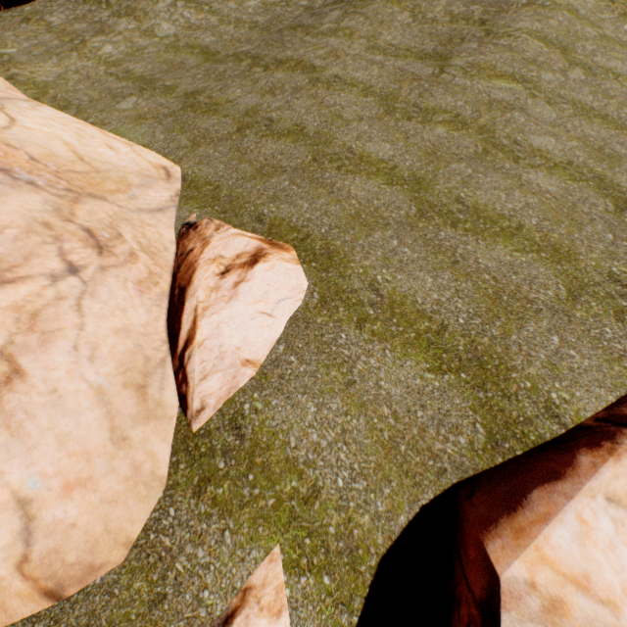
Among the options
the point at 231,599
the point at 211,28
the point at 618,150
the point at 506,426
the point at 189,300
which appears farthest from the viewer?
the point at 211,28

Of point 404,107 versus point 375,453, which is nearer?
point 375,453

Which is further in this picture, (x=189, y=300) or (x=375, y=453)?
(x=189, y=300)

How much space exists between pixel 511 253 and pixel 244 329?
199 inches

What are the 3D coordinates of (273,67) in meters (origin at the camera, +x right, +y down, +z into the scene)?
(-1.42, -8.85, 11.26)

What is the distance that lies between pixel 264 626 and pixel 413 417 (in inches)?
107

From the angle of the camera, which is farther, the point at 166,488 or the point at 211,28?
the point at 211,28

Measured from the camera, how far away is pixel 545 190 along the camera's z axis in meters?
6.93

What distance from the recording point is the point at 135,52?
46.6ft

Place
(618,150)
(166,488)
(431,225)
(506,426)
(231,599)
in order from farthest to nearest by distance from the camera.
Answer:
(618,150) → (431,225) → (506,426) → (166,488) → (231,599)

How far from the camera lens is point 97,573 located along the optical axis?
3.27m

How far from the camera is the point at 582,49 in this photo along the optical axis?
35.5ft

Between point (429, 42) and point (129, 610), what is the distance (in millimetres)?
16269

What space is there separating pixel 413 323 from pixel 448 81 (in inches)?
356

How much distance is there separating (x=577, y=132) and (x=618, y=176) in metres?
1.84

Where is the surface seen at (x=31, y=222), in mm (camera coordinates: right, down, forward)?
(-4597, -1479, 5117)

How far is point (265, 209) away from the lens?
22.5ft

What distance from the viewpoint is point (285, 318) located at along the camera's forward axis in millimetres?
5047

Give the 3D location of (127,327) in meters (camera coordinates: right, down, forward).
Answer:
(-2.88, 0.22, 4.87)

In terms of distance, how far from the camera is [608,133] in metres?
8.30

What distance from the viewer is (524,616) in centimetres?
252

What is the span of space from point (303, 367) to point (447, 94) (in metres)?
9.65

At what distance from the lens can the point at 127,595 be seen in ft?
10.2
